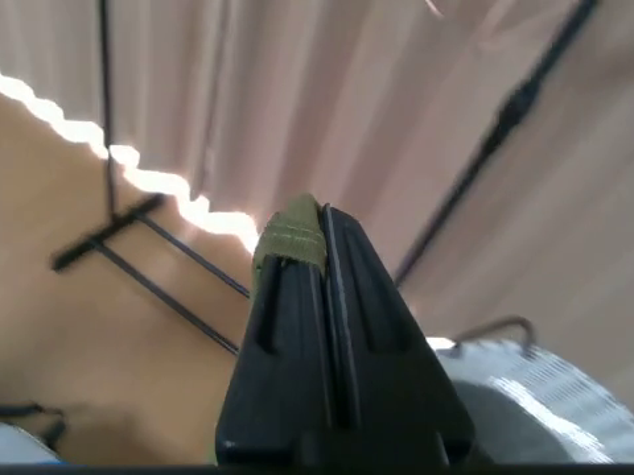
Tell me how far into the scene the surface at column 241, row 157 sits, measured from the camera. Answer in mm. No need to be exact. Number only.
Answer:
1115
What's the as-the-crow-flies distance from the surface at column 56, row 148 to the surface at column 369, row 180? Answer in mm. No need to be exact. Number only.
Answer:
988
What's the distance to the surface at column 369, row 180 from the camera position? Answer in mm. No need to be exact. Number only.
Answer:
1020
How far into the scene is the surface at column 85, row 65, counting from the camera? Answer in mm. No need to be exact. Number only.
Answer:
1100
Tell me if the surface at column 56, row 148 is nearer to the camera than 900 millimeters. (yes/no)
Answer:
No
